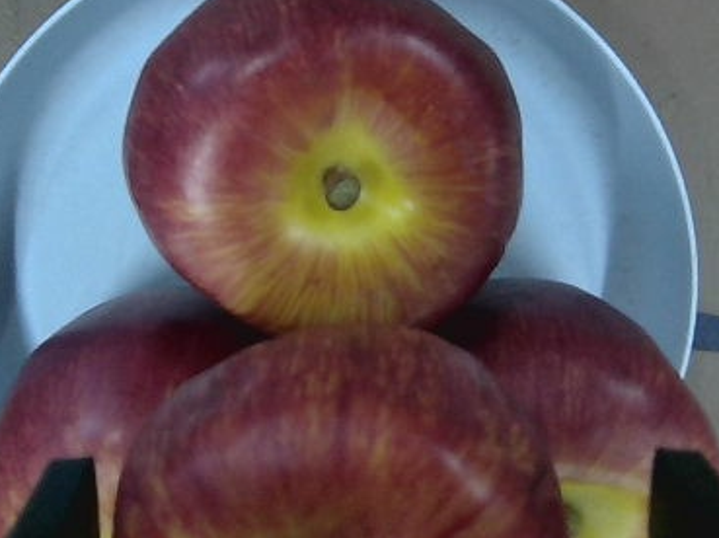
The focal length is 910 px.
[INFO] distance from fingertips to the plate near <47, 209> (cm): 10.7
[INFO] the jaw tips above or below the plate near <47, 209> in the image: below
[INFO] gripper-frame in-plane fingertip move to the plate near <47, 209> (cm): left: 7.5, up: 3.7
